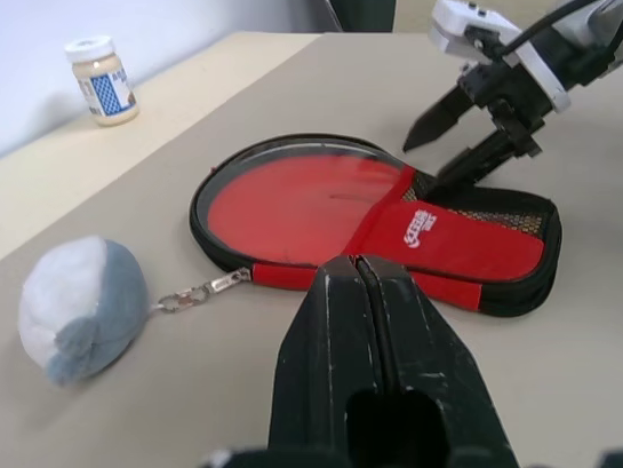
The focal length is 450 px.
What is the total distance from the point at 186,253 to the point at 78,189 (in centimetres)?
21.2

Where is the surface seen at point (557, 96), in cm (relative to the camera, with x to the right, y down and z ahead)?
(15.6, -8.7, 28.2)

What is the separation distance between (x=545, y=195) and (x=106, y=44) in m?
0.563

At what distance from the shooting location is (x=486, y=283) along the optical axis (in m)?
0.267

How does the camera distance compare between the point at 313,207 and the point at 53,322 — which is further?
the point at 313,207

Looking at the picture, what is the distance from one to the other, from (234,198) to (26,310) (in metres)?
0.181

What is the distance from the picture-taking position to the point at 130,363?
28.1 centimetres

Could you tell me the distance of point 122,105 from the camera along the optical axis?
63.6 centimetres

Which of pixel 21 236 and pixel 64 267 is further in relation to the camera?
pixel 21 236

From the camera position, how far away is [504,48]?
28.1 centimetres

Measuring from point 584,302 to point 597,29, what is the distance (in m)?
0.168

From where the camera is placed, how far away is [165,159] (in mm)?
512

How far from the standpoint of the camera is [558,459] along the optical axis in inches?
8.11

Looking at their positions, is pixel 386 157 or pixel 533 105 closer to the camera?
pixel 533 105

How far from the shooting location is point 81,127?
0.639m

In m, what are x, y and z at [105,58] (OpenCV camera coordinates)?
(-0.272, -0.232, 0.598)

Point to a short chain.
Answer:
[198,291]

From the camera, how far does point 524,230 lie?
1.006 ft
